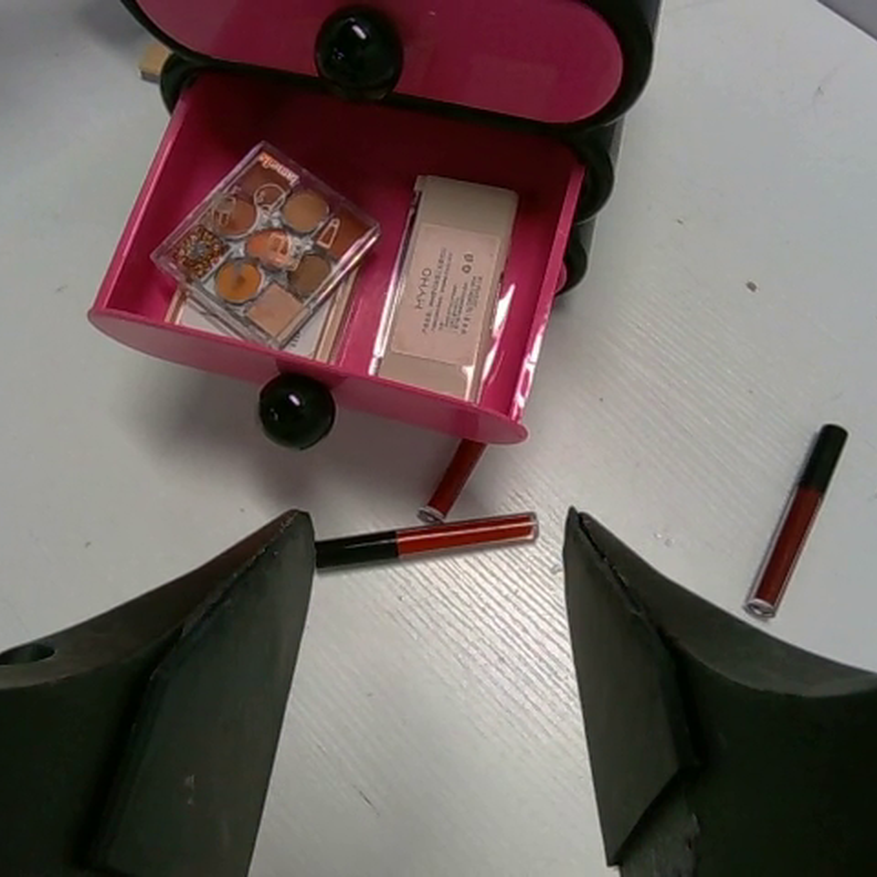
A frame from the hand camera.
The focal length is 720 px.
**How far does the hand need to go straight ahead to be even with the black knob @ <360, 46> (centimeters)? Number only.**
17.3

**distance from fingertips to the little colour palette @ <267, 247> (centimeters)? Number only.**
19.5

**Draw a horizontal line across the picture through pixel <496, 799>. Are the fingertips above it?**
yes

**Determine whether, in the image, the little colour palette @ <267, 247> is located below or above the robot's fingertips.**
above

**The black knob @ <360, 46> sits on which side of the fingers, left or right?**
left

